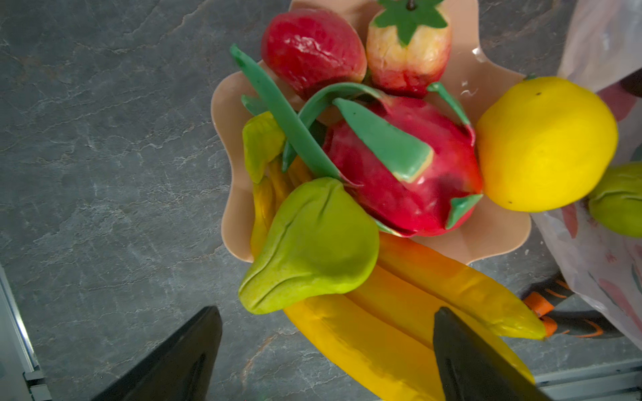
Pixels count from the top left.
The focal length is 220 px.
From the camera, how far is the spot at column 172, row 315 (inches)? 9.8 inches
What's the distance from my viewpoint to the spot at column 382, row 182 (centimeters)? 13.9 centimeters
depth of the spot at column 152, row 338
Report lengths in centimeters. 25.3 centimeters
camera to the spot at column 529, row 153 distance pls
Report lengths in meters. 0.130 meters
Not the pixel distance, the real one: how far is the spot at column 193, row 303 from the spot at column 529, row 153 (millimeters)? 321 millimeters
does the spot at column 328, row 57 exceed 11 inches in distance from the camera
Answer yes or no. no
